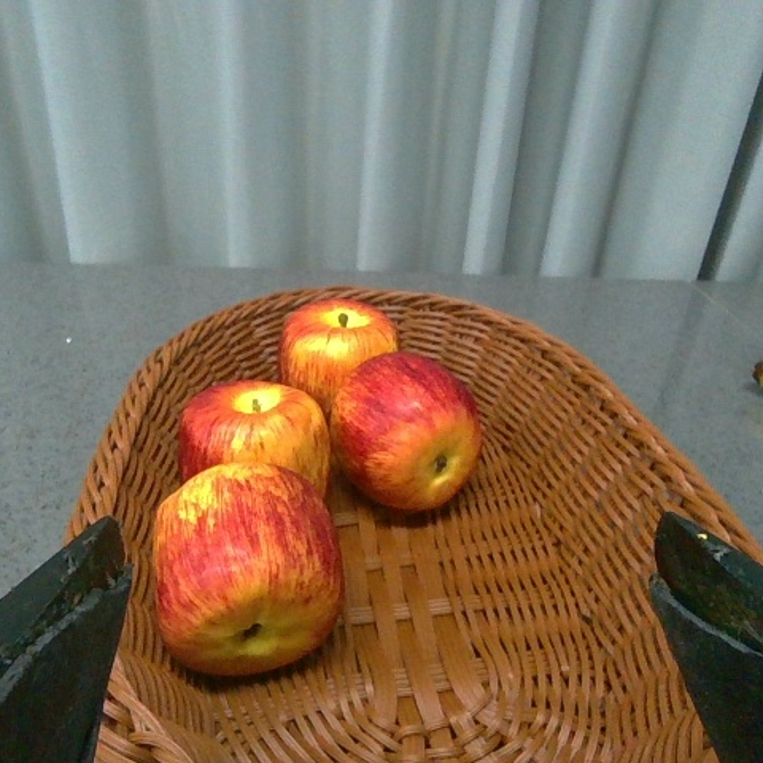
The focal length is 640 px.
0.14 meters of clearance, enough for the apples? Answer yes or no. Yes
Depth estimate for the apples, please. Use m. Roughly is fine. 0.20 meters
